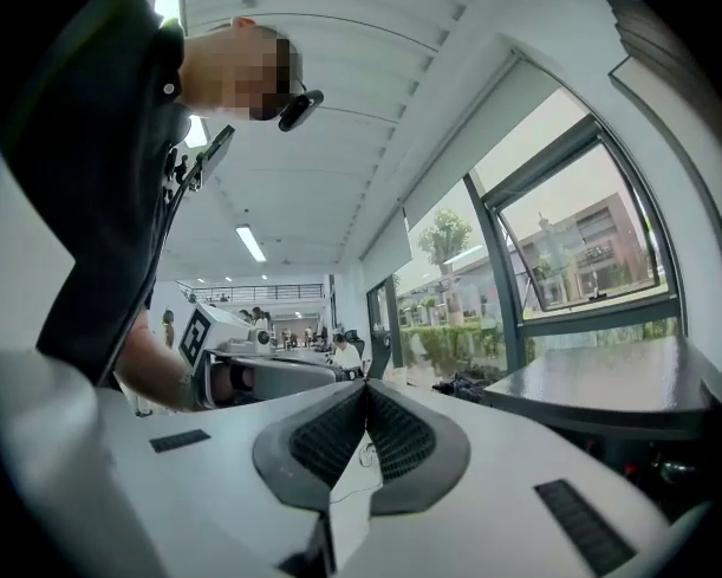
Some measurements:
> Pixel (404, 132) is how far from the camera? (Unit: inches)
Approximately 49.6 inches
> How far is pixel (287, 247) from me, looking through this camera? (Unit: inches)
Approximately 129.4 inches
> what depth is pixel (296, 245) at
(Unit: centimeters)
Approximately 325.6 centimeters
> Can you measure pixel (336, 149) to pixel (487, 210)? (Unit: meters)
Approximately 1.498 meters
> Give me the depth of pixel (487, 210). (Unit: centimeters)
Approximately 97.2 centimeters
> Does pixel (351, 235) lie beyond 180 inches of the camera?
No
